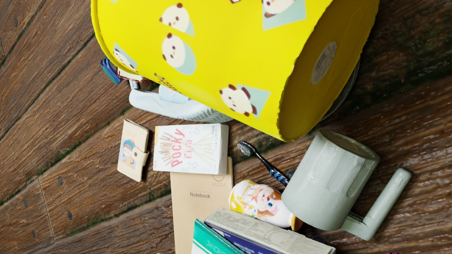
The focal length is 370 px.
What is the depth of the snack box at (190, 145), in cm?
66.1
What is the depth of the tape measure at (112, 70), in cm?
76.8
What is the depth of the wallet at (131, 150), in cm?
77.9
